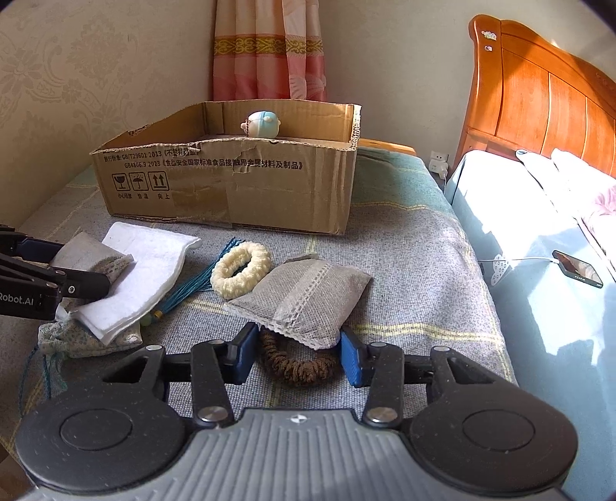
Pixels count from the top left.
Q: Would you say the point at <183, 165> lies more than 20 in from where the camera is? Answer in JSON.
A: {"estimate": false}
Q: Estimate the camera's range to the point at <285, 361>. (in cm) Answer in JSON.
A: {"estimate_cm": 13.8}
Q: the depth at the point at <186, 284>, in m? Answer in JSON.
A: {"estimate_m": 0.189}
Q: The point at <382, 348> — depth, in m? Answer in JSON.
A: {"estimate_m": 0.103}
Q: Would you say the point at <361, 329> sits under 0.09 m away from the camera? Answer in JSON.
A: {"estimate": false}
